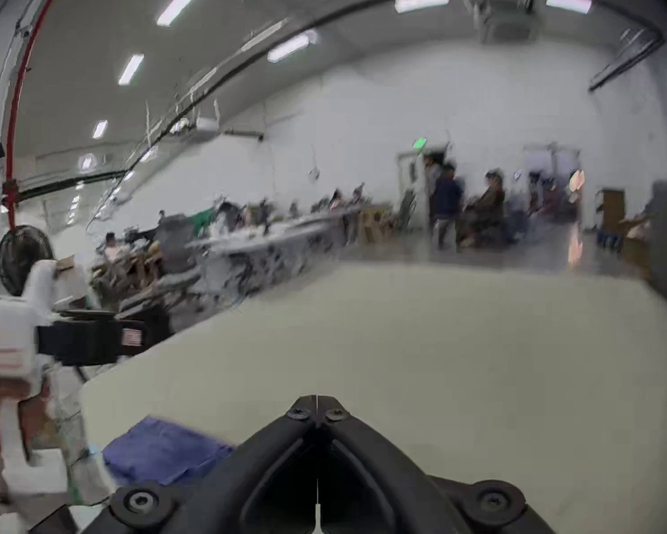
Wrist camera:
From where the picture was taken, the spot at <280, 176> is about 8.440m away.
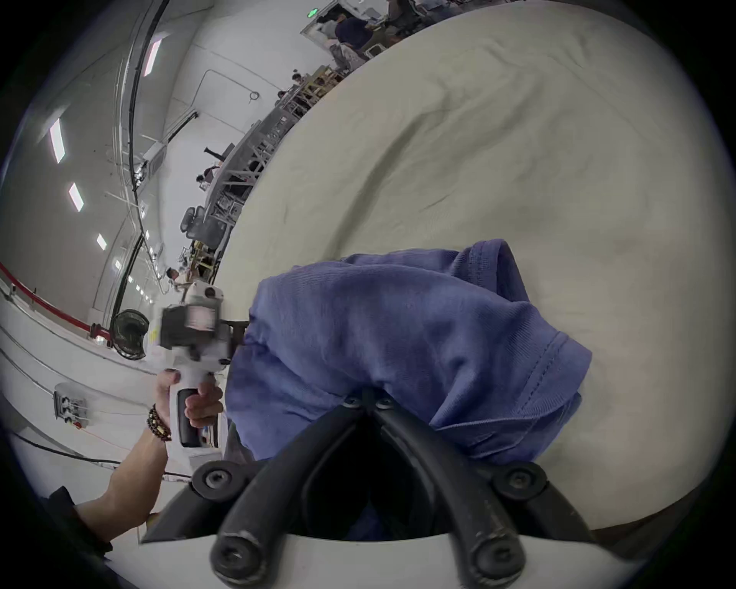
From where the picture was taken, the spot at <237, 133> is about 5.701m away.
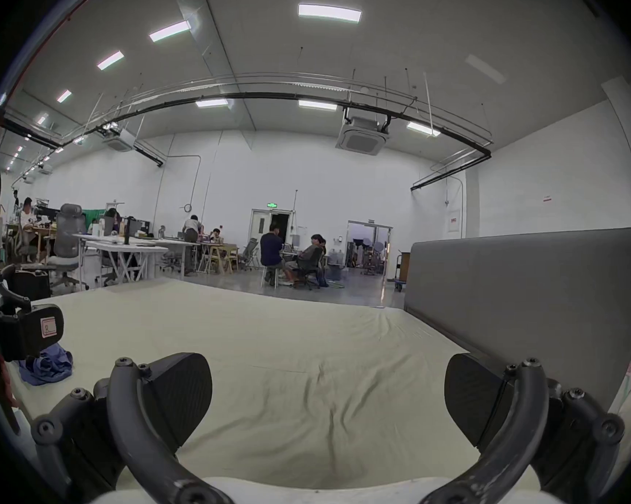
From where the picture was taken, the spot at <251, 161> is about 7.018m away.
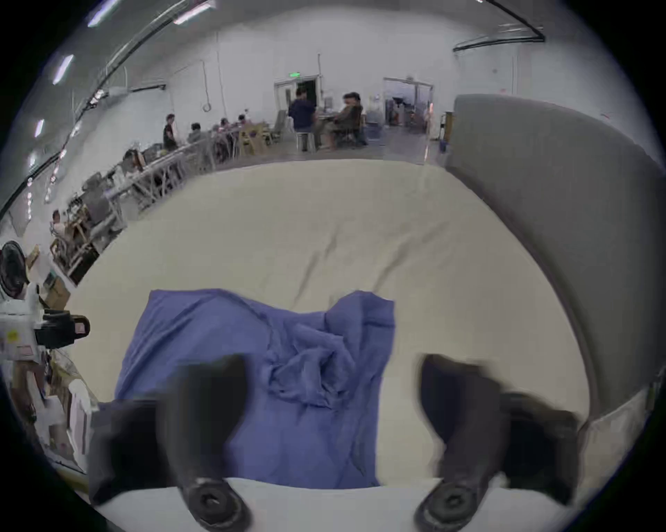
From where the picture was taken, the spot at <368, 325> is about 0.320m away.
